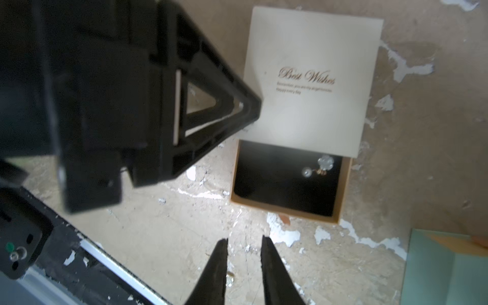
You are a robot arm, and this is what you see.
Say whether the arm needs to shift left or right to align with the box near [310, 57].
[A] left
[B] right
B
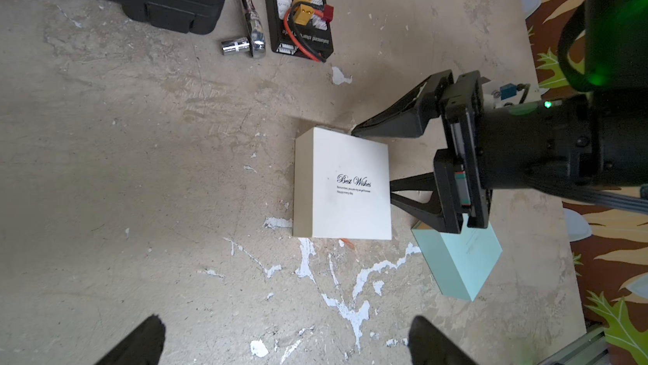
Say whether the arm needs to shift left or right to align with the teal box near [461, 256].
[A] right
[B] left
A
